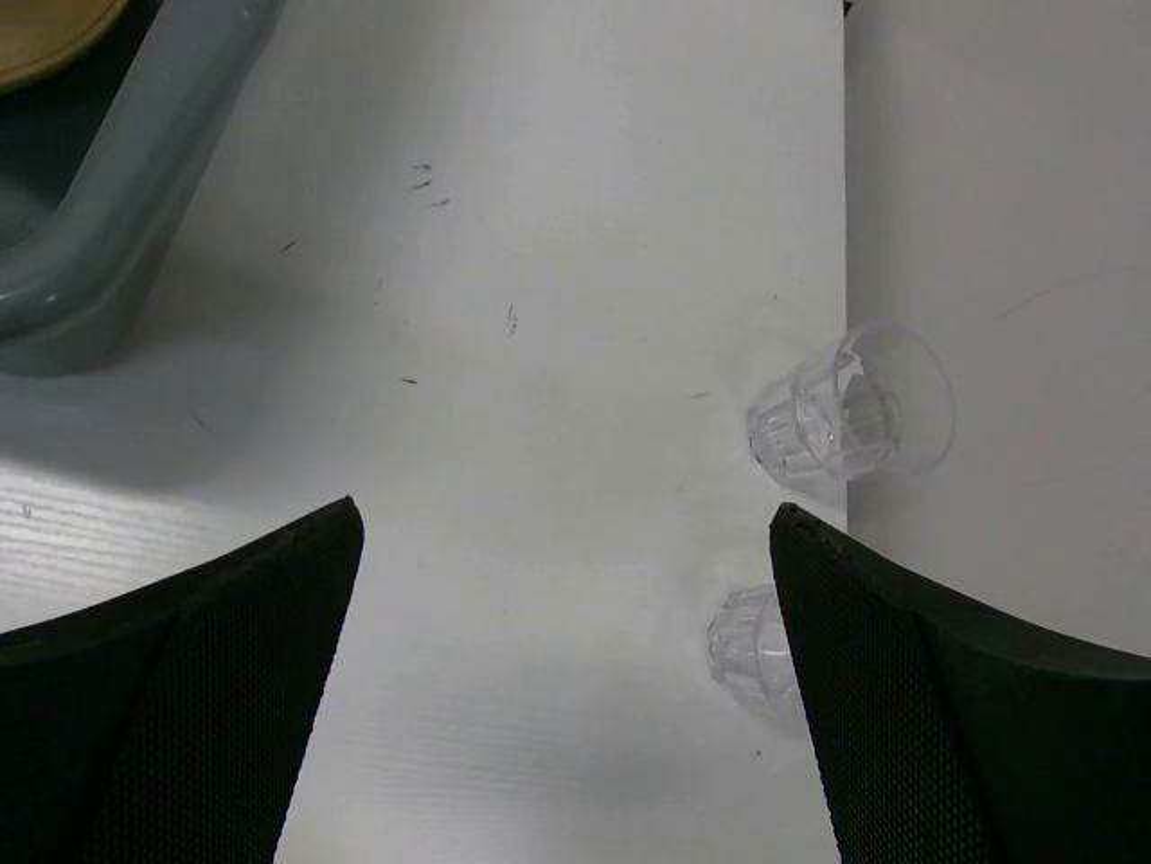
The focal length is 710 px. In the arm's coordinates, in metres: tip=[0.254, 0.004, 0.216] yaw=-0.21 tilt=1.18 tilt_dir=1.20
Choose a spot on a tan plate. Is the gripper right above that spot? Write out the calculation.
Tan plate: at (45, 35)
Spot straight below the gripper: (423, 580)
Gap right in the picture ≈ -0.181 m
Gap up in the picture ≈ 0.222 m
Picture right, in the arm's axes = (cos(yaw), sin(yaw)) = (cos(-0.21), sin(-0.21)) = (0.978, -0.208)
Picture up, in the arm's axes = (-sin(yaw), cos(yaw)) = (0.208, 0.978)
Move = gap right × picture right + gap up × picture up = -0.181 × (0.978, -0.208) + 0.222 × (0.208, 0.978) = (-0.131, 0.255) m
Goal = tip + move = (0.254, 0.004) + (-0.131, 0.255) = (0.123, 0.259) m
Distance to move = √((-0.131)² + 0.255²) = 0.287 m
Lined up (within 0.02 m)? 0.287 ≥ 0.02, so no
